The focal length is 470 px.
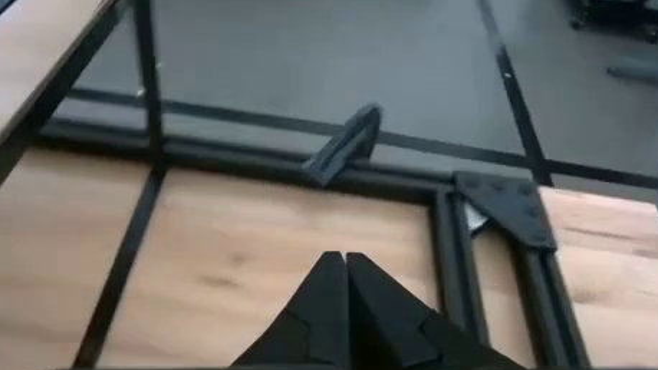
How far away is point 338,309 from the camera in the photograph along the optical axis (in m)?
0.076

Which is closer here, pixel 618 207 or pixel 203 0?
pixel 618 207

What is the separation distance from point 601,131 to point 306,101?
123.3cm

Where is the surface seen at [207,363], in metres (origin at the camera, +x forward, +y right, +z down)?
(0.242, -0.064, 0.094)

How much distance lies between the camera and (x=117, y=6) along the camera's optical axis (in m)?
0.203

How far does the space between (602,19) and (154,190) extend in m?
3.010

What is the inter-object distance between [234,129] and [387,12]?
1218mm

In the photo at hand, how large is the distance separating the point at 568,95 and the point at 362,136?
210.0cm

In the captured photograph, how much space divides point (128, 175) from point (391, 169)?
18.5 cm

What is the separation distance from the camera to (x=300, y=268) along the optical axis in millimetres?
290

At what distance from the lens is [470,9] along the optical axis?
255.2cm

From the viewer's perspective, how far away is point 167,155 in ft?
1.064

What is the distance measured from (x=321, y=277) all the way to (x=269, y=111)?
5.326 feet

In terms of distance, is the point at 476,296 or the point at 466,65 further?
the point at 466,65

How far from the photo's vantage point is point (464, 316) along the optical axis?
0.879 ft

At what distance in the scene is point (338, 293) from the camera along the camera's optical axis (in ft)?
0.269

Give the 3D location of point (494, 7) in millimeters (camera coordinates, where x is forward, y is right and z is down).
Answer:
(2620, 911, -978)

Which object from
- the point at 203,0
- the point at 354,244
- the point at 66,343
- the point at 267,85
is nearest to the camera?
the point at 66,343

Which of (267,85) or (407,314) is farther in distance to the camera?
(267,85)

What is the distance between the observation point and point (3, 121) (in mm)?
142

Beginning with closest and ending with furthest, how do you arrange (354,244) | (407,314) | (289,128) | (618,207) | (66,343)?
(407,314), (66,343), (354,244), (618,207), (289,128)

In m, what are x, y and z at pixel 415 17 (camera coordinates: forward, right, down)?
(2.381, 0.434, -0.843)

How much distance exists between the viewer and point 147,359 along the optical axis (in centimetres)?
23.7
